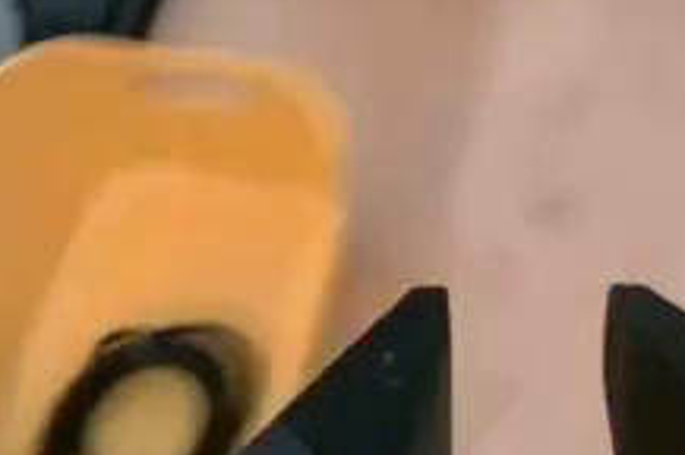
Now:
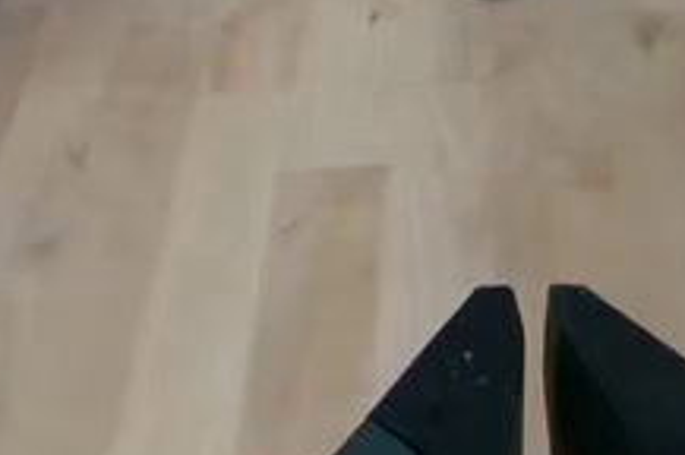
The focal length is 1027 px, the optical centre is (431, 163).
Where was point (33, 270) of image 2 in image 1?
[546, 231]
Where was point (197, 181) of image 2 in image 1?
out of view
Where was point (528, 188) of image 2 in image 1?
out of view
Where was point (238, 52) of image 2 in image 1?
out of view
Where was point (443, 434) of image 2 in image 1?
on the gripper
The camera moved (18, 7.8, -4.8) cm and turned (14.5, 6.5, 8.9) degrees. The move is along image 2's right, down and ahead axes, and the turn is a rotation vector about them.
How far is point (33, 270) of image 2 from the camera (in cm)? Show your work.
Same point in image 1: (546, 231)
Lens distortion: small
With the camera's turn undone = (546, 231) rotated by (-14.5, -6.5, -8.9) degrees = (462, 489)
Parallax in x = 462 - 33 = 429 px
Pixels from centre = 462 - 431 = 31 px
Depth = (focal length * move right - pixels from centre * move ahead) / parallax = (1027 * 18 - 31 * (-4.8)) / 429 = (18486 - (-148.8)) / 429 = 18634.8 / 429 = 43.4 cm
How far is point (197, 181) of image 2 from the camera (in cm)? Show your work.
Same point in image 1: out of view, so can't triangulate
Estimated depth ≈ 44.9 cm
